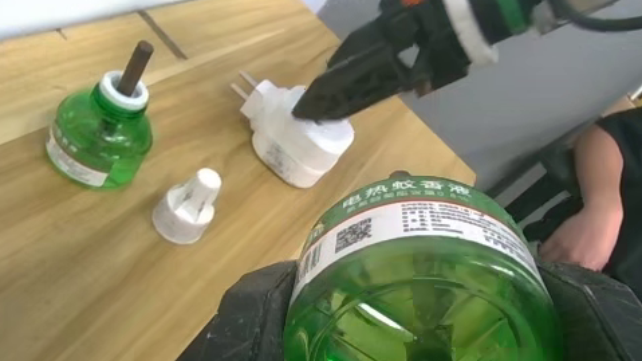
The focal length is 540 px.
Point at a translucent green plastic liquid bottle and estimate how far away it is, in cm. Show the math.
Position in the image: (422, 307)
Edges: (286, 314), (555, 314)
Size in the image = 555 - 286 = 269 px
Actual size ≈ 4.1 cm
Depth = focal length * actual size / size in the image = 540 * 4.1 / 269 = 8.2 cm
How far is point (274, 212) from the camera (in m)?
0.342
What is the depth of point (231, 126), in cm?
36.3
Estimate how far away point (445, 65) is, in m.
0.295
